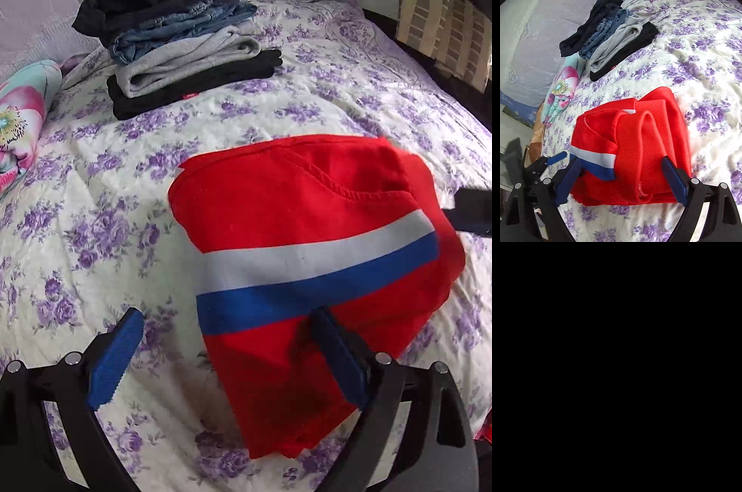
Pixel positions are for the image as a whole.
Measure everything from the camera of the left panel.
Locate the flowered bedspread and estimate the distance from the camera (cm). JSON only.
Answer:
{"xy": [40, 242], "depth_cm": 15.7}

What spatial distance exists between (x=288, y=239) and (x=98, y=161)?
226 millimetres

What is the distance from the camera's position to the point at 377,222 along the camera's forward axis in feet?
0.41

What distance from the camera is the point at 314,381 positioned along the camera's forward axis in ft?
0.32

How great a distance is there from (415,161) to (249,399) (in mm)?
203

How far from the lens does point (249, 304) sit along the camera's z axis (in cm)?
10.8

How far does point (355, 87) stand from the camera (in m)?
0.30

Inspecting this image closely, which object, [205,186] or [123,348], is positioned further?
[205,186]

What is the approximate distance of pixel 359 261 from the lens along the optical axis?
0.12m

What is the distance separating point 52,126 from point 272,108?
1.224 ft

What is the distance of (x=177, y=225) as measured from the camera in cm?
17.6

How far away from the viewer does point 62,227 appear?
17.0 cm

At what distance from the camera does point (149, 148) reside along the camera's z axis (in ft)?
0.71

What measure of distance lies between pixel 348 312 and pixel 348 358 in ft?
0.13

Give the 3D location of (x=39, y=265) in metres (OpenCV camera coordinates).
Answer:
(-0.184, 0.017, 0.147)

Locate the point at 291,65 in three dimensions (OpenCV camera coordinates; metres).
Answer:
(0.091, -0.329, 0.327)

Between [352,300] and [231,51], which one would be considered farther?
[231,51]

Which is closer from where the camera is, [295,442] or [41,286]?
[295,442]
